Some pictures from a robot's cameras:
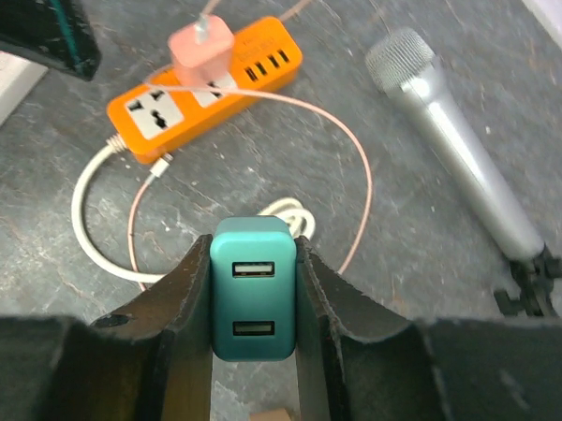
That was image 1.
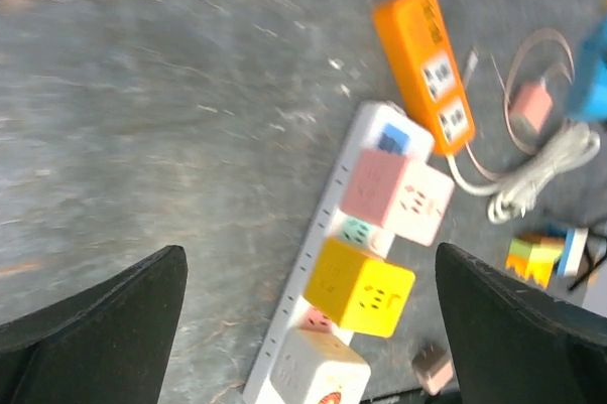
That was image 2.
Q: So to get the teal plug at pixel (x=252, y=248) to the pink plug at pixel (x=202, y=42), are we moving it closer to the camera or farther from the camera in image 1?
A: farther
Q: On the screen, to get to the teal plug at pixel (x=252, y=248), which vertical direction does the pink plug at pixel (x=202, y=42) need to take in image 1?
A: down
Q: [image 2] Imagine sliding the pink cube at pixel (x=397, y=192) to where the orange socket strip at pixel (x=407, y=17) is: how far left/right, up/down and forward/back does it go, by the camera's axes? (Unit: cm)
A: right 1.6 centimetres, then up 15.0 centimetres, then forward 3.9 centimetres
